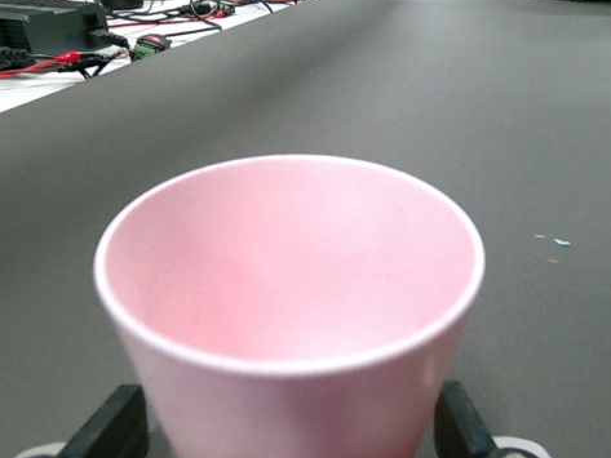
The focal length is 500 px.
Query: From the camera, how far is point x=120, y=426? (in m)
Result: 0.134
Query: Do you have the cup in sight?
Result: Yep
